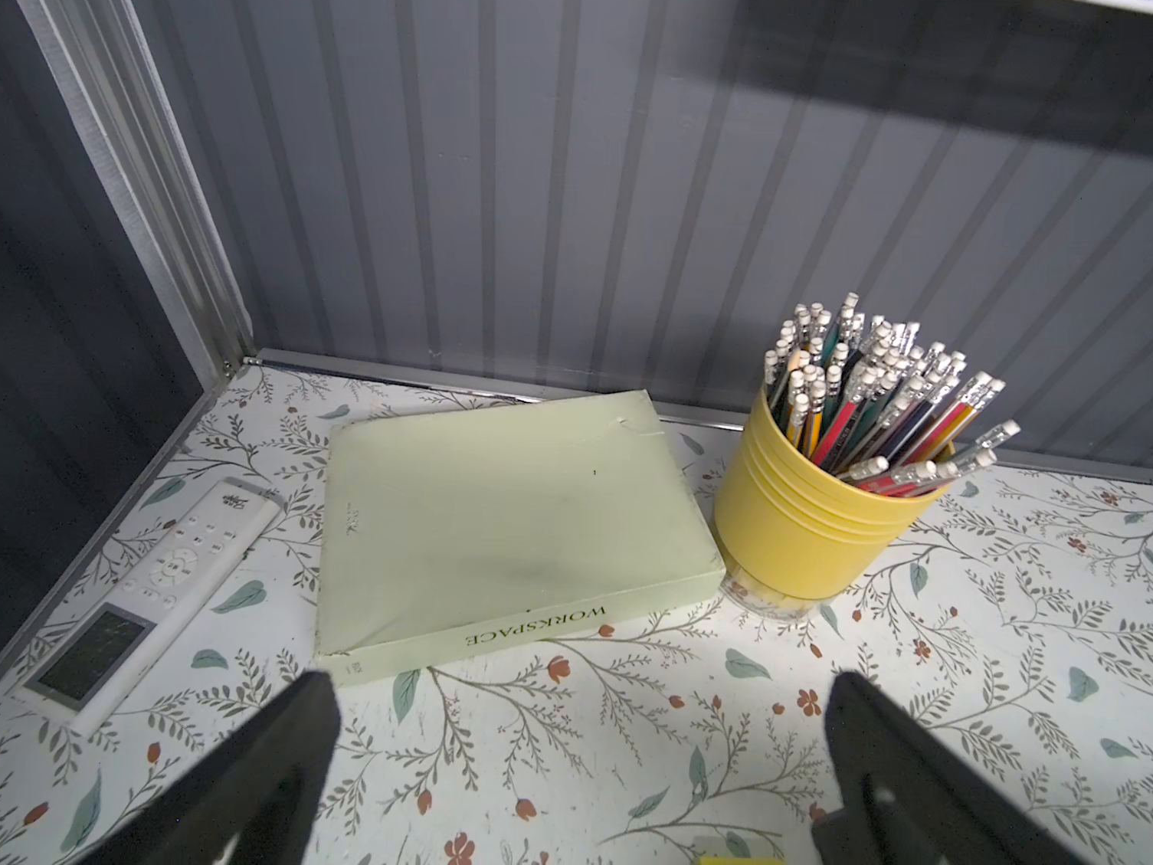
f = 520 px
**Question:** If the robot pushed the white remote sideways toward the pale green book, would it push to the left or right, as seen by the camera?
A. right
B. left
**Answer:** A

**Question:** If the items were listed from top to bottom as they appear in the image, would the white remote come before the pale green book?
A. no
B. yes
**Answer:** A

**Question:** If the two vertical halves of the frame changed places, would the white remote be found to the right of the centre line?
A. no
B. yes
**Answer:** B

